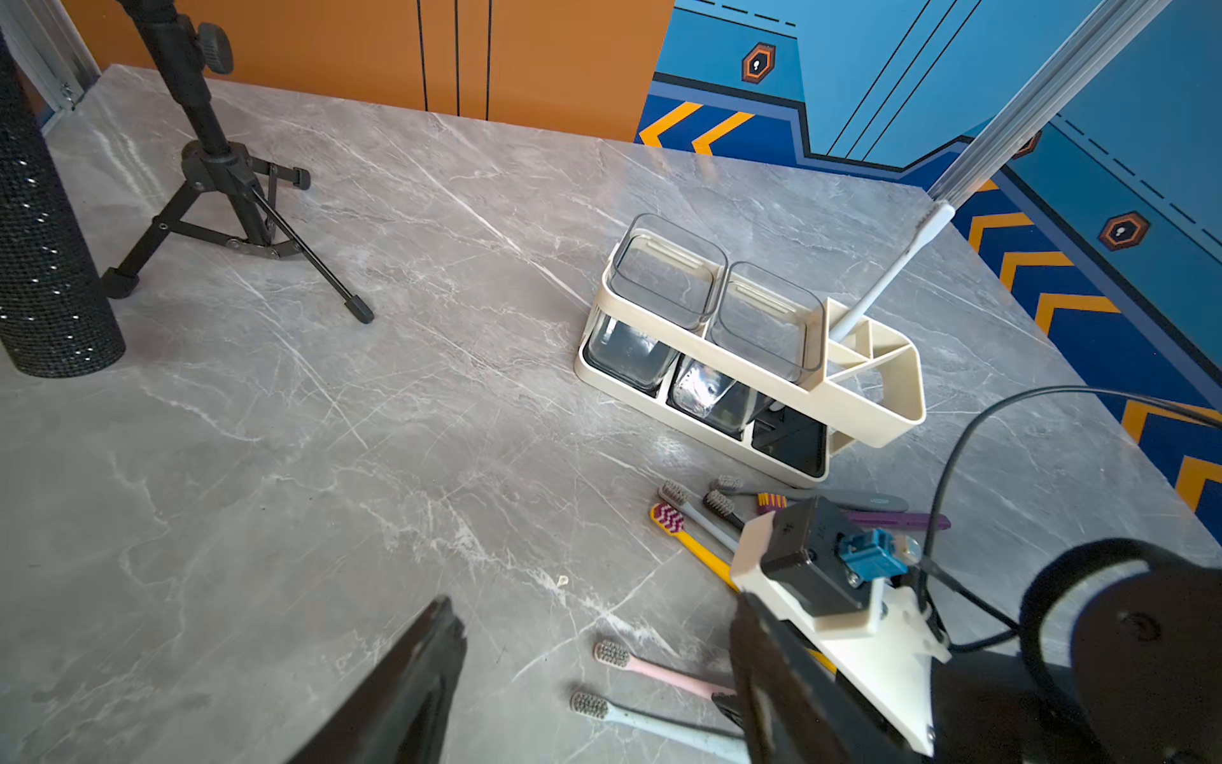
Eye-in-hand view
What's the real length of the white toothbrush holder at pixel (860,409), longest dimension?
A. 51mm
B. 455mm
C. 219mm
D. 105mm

C

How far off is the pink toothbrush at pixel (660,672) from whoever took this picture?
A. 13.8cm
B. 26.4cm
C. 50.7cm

B

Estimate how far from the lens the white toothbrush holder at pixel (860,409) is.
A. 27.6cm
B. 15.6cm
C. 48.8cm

A

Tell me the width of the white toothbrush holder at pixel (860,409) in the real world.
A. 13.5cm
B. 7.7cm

A

